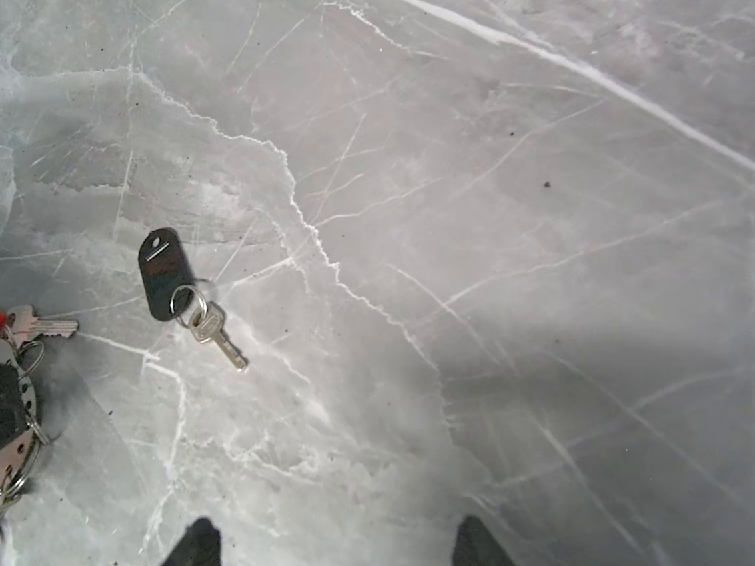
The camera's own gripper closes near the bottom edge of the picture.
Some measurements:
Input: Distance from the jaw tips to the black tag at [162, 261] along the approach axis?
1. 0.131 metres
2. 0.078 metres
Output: 1.
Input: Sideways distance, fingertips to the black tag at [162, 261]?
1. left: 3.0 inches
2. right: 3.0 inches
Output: 1.
